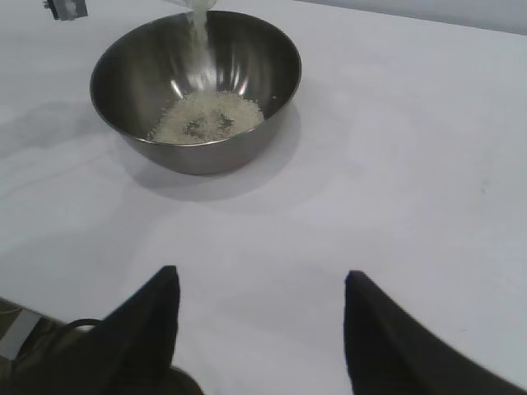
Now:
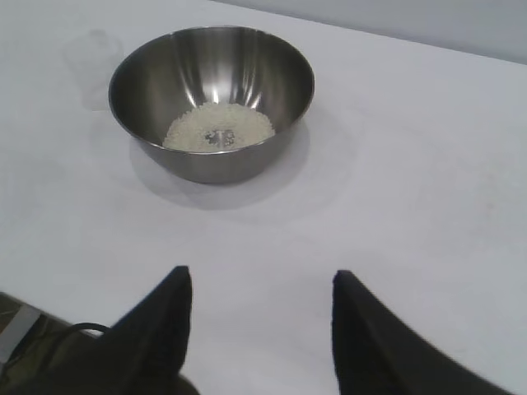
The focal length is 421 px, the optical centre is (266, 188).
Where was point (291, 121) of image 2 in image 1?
[279, 106]
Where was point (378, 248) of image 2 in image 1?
[374, 229]
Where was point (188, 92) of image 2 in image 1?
[173, 83]
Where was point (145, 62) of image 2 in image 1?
[126, 55]
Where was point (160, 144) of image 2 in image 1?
[147, 138]
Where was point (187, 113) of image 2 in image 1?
[173, 104]
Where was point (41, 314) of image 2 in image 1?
[37, 318]
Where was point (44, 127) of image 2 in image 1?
[29, 127]
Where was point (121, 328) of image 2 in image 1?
on the gripper
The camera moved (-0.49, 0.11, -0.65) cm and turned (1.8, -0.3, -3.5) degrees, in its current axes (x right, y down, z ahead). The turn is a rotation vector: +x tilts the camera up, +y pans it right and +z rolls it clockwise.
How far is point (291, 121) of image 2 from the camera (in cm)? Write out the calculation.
Match in image 1: (279, 106)
Lens distortion: small
Without the rotation = (279, 106) rotated by (-1.8, 0.3, 3.5) degrees = (286, 121)
Shift in x = 286 - 291 = -5 px, too small to triangulate
Estimated depth ≈ 43.3 cm
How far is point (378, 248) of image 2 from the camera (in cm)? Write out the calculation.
Match in image 1: (374, 229)
Lens distortion: small
Without the rotation = (374, 229) rotated by (-1.8, 0.3, 3.5) degrees = (374, 249)
Shift in x = 374 - 378 = -4 px, too small to triangulate
Estimated depth ≈ 37.6 cm
